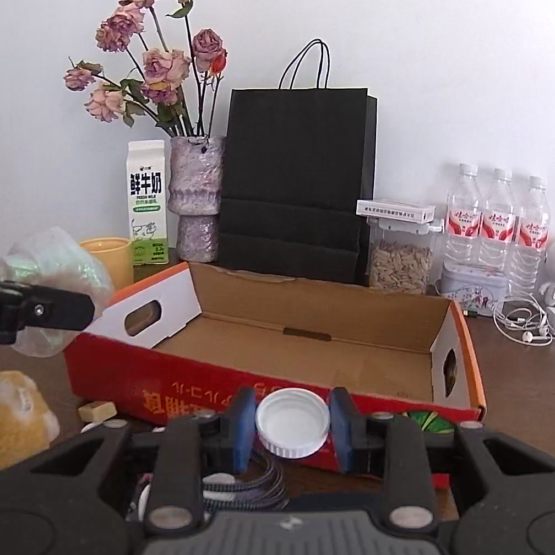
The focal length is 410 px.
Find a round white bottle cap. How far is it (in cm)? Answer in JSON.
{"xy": [293, 416], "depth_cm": 12.9}
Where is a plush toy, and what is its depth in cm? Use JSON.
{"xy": [9, 423], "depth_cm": 17.5}
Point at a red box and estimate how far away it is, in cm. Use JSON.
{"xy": [180, 339], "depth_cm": 45.7}
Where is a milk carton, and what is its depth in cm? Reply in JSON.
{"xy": [146, 165], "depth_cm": 67.8}
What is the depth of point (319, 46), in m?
0.654
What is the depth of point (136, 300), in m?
0.402
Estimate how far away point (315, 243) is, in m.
0.667
